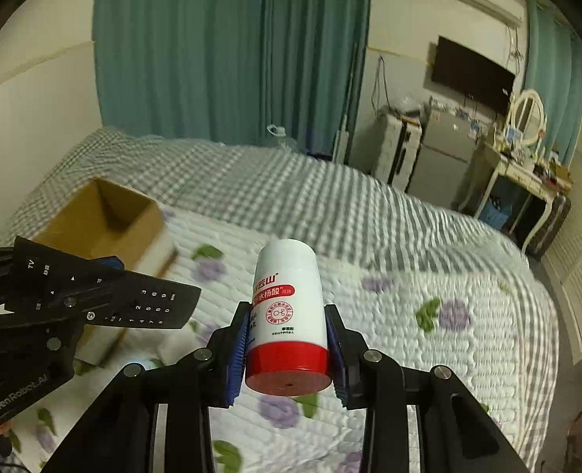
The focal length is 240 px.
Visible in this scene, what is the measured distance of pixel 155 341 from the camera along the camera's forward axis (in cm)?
25.4

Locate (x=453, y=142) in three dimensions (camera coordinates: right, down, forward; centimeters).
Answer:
(116.9, -69.5, 135.0)

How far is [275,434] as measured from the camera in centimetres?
19.1

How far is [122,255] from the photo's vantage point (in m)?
0.224

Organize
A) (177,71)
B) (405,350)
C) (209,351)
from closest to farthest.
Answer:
1. (209,351)
2. (405,350)
3. (177,71)

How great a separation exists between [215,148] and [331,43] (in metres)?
1.831

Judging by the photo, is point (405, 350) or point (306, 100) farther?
point (306, 100)

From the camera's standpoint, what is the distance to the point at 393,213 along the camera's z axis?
438 millimetres

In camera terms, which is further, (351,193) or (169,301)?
(351,193)

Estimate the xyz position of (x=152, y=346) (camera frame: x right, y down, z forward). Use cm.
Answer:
(-17.9, 14.1, 24.9)

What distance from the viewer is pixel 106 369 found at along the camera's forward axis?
210mm

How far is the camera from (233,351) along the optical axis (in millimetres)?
80

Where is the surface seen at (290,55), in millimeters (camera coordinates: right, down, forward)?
(3, -1643, 1727)

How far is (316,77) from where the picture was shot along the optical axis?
1.796m

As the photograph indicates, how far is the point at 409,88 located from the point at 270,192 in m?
1.878

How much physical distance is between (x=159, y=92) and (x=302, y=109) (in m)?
1.363

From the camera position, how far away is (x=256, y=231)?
0.364 meters

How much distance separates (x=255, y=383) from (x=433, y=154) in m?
1.864

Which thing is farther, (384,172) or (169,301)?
(384,172)

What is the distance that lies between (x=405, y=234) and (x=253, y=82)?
2.099m

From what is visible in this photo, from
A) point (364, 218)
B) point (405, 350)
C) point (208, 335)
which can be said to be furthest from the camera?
point (364, 218)

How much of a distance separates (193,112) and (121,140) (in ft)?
2.470

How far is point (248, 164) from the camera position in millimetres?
506
